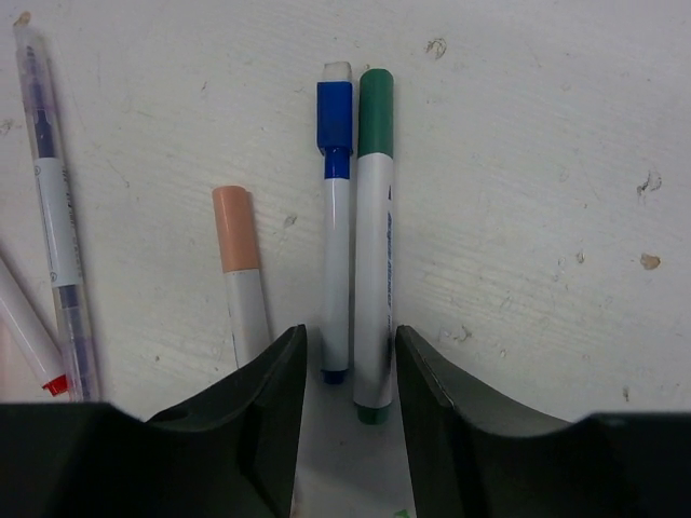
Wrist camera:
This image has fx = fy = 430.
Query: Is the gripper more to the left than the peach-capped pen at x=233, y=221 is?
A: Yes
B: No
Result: B: No
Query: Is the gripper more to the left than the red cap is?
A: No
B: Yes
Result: A: No
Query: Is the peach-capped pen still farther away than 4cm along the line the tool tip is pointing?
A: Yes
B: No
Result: B: No
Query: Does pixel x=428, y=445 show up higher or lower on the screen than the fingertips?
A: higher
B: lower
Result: B: lower
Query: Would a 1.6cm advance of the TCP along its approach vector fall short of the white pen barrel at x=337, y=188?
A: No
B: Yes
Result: B: Yes
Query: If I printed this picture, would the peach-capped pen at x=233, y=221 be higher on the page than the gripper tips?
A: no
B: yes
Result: B: yes
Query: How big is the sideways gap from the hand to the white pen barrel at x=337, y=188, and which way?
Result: Left by 0.5cm.
